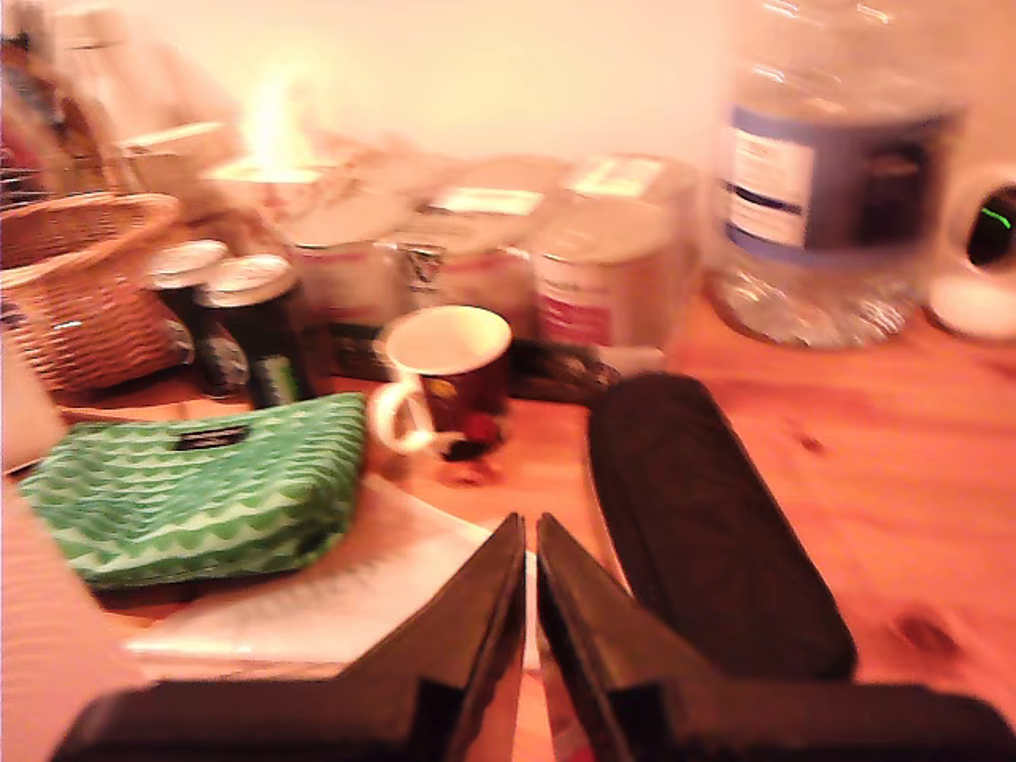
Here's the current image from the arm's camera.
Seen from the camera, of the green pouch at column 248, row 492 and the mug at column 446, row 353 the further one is the mug.
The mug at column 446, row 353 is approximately 7 cm in width.
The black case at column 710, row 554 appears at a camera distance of 35 cm.
